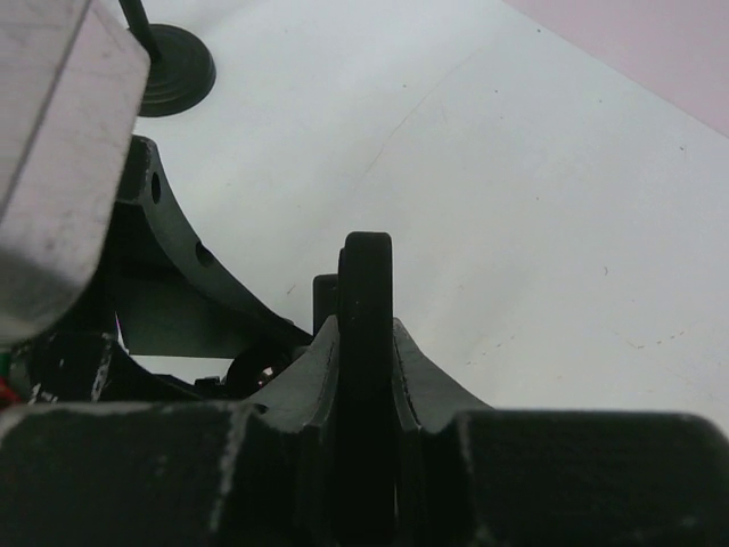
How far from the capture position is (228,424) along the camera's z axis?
0.120ft

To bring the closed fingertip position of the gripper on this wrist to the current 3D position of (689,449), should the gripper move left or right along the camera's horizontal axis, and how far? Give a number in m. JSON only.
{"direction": "right", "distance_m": 0.024}

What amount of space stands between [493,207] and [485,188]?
23mm

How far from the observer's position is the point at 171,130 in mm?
418

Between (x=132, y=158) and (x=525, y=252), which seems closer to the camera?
(x=132, y=158)

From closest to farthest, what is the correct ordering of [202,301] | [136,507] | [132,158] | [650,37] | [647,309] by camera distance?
[136,507] → [132,158] → [202,301] → [647,309] → [650,37]

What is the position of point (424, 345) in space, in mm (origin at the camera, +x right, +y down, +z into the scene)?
(44, 56, 361)

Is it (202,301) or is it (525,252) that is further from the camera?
(525,252)

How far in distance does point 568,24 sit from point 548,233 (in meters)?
0.287

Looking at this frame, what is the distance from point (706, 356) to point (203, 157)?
0.486 m

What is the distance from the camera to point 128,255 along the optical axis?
10.6 cm

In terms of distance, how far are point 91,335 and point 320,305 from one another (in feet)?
0.302

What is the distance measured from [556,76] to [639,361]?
334 mm

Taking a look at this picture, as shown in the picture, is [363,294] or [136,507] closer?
[136,507]

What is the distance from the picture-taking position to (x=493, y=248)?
0.407m

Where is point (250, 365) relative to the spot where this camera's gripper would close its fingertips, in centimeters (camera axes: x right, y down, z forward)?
(-4.0, 1.3, 0.3)

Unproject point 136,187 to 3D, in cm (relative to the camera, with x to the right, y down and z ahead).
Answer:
(-5.2, -2.0, 9.8)

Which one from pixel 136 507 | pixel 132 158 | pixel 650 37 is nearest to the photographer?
pixel 136 507

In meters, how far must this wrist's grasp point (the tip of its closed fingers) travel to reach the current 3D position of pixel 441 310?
0.235

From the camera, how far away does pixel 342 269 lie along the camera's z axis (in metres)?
0.108

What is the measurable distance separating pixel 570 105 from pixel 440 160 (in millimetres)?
182

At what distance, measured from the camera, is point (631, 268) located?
0.417m

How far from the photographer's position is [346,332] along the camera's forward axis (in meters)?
0.102

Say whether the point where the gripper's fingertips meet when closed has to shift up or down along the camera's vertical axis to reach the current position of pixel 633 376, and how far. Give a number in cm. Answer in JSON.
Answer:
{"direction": "down", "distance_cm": 6.7}

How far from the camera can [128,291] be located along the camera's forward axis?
0.114 meters

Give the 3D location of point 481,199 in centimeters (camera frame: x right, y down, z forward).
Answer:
(10.7, -7.4, 42.8)

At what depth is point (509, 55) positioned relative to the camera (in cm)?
51.9
